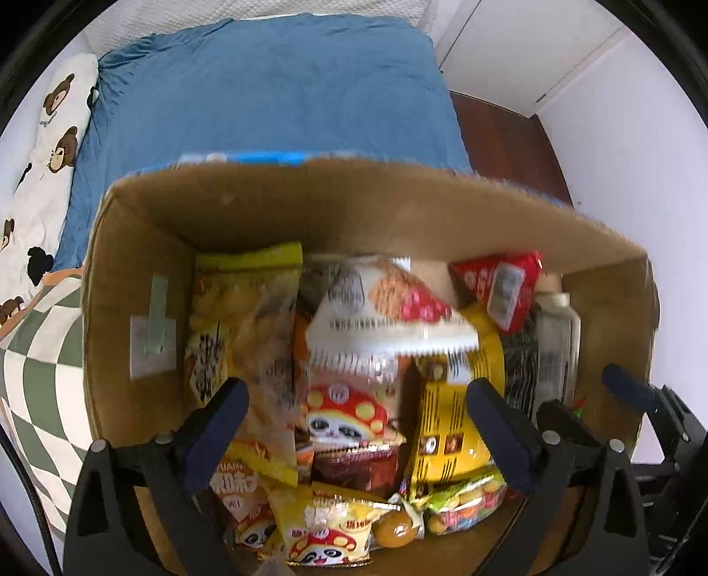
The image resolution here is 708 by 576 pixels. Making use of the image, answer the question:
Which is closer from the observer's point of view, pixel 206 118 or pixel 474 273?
pixel 474 273

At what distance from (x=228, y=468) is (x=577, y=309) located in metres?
0.279

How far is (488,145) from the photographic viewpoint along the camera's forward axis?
112.9 centimetres

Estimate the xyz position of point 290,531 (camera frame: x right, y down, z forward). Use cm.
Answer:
(-3.6, 12.5, 10.6)

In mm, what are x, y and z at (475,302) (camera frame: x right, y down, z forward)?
(81, 1, 173)

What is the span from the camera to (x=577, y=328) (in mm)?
147

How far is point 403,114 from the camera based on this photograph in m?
0.503

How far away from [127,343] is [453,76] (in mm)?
1638

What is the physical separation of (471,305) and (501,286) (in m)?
0.033

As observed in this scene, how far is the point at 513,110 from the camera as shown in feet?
3.937

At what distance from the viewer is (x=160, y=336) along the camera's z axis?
11.0 centimetres

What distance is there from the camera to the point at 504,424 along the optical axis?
7.4 centimetres

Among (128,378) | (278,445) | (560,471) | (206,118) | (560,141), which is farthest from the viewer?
(560,141)

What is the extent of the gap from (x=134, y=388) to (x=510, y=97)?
1.909 m

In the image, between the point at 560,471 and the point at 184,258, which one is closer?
the point at 560,471

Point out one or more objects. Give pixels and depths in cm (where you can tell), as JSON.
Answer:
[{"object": "green-and-white checked cloth", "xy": [40, 355]}, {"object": "blue bed", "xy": [275, 89], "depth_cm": 49.1}, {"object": "white oat cookie packet", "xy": [390, 310], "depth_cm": 11.0}]

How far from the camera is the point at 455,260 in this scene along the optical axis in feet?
0.562

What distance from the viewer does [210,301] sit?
0.430ft
